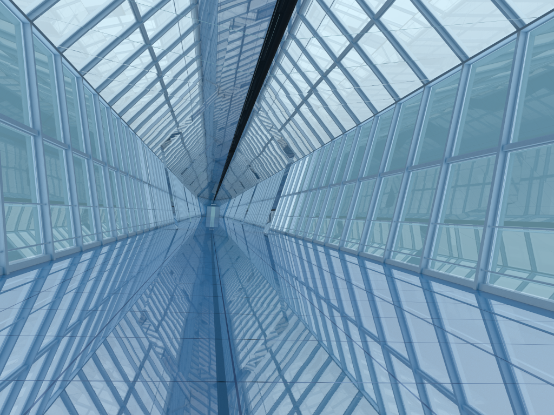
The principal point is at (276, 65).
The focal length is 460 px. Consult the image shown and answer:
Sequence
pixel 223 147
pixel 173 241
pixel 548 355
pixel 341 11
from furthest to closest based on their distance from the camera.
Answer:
pixel 223 147
pixel 173 241
pixel 341 11
pixel 548 355

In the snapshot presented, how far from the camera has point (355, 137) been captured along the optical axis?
17.9 metres

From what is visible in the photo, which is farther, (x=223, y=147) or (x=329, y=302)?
(x=223, y=147)

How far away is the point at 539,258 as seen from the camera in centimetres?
3685

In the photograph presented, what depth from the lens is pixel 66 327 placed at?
371 cm

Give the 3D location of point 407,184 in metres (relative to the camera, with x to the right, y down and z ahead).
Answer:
(3.25, 2.99, 11.44)

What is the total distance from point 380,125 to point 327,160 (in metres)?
14.4

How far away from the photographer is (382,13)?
6723 mm

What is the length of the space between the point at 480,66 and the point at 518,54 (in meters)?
37.3

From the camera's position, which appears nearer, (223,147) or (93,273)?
(93,273)

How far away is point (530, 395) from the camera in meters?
2.70

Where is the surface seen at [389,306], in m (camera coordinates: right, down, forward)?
(1.31, 2.81, 5.32)

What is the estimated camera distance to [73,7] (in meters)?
7.96

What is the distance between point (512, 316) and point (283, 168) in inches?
1238

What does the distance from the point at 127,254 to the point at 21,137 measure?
21.0m

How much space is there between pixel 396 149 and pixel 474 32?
26.1 m

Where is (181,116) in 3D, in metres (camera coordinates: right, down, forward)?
(-3.19, 1.74, 15.32)

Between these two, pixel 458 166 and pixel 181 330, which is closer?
pixel 181 330

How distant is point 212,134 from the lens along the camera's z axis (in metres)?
17.1

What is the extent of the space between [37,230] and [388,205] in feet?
66.2

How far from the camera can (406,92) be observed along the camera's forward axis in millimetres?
12898

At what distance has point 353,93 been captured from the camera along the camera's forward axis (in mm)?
12037

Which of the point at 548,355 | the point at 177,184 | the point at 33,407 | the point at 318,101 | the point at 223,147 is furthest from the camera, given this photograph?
the point at 177,184
